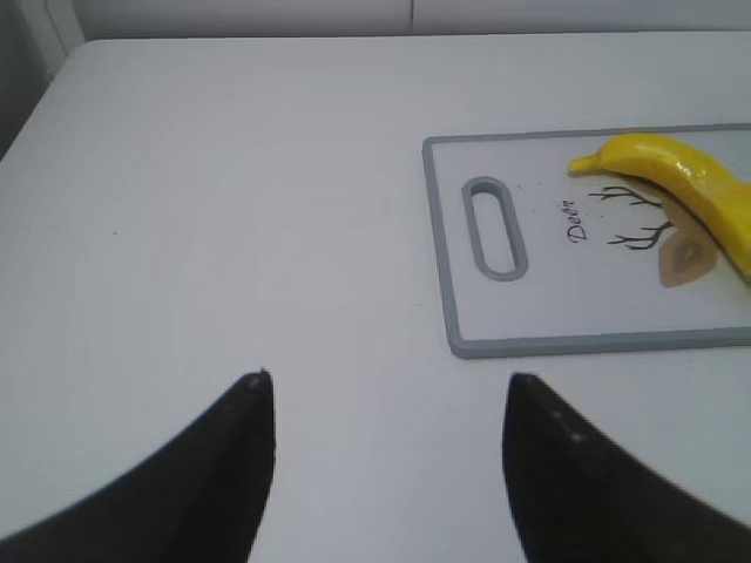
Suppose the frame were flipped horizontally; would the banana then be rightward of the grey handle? no
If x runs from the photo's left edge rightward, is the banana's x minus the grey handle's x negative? no
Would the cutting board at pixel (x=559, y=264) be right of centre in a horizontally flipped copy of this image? no
